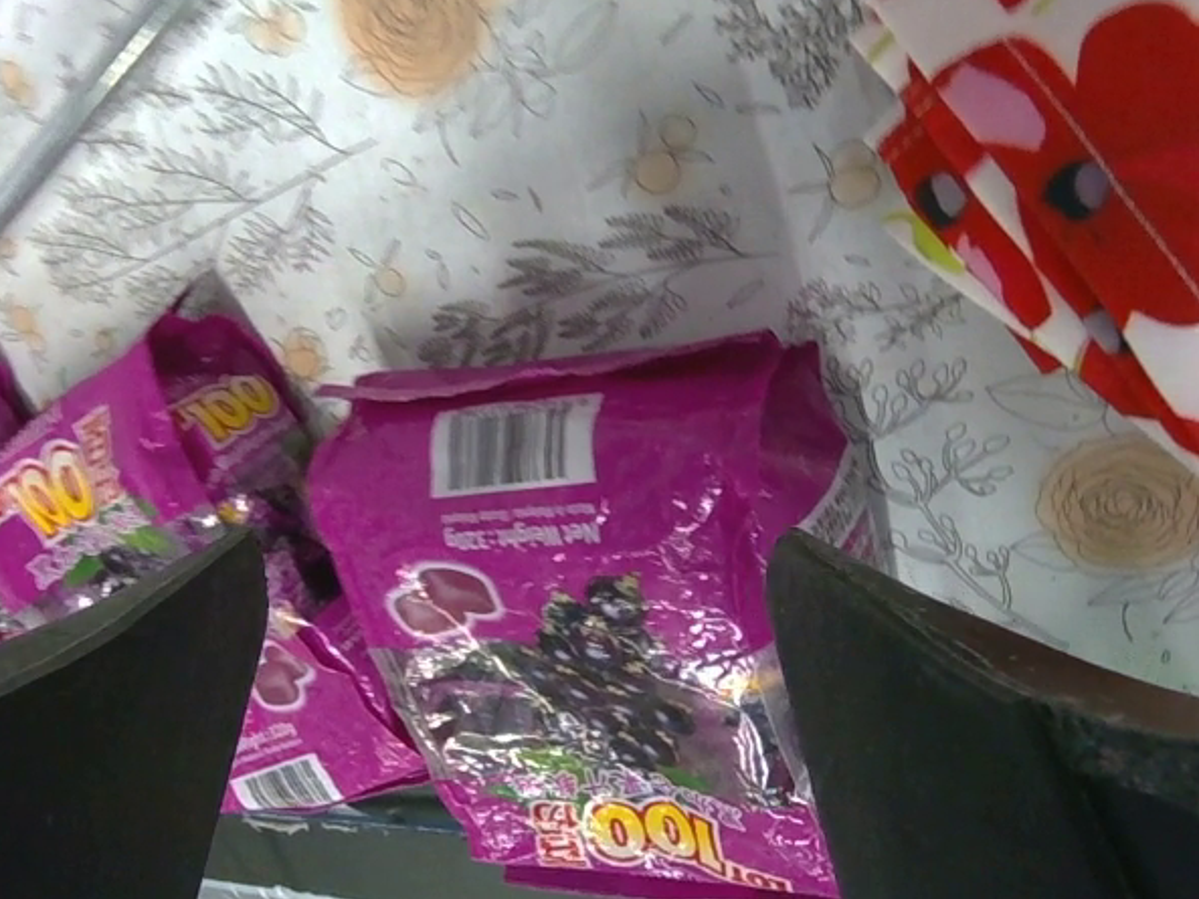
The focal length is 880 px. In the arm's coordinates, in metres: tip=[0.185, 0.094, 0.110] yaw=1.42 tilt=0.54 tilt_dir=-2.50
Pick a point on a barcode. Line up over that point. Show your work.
Barcode: pixel (514, 445)
Where the gripper would land: (611, 415)
Gap right in the picture ≈ -0.023 m
Gap up in the picture ≈ -0.013 m
Picture right, in the arm's axes = (cos(yaw), sin(yaw)) = (cos(1.42), sin(1.42)) = (0.150, 0.989)
Picture up, in the arm's axes = (-sin(yaw), cos(yaw)) = (-0.989, 0.150)
Move = gap right * picture right + gap up * picture up = -0.023 * (0.150, 0.989) + (-0.013) * (-0.989, 0.150) = (0.009, -0.025) m
New position = tip + move = (0.185, 0.094) + (0.009, -0.025) = (0.194, 0.069) m
Length of the move = sqrt(0.009^2 + (-0.025)^2) = 0.027 m
Already lined up (within 0.02 m)? 0.027 >= 0.02, so no
